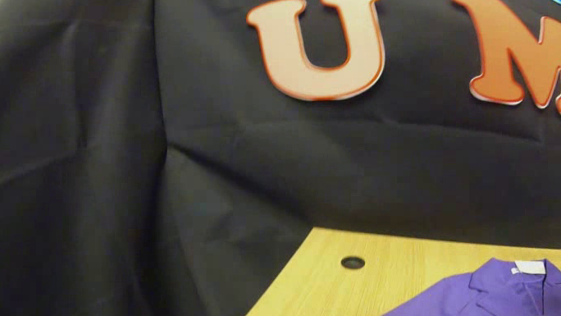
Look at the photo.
Where along the depth axis is the spot at <425, 168>, counting from the camera?
It's about 526 mm away.
How far away does the spot at <443, 151> sit from the point where this was shot?
494 mm or so.
Report the depth value at the spot at <90, 276>.
Looks like 474 mm.
With the spot at <303, 264> as zero, what's the depth of the spot at <342, 194>?
My estimate is 110 mm.
distance camera the spot at <232, 30>
Looks like 646 mm.
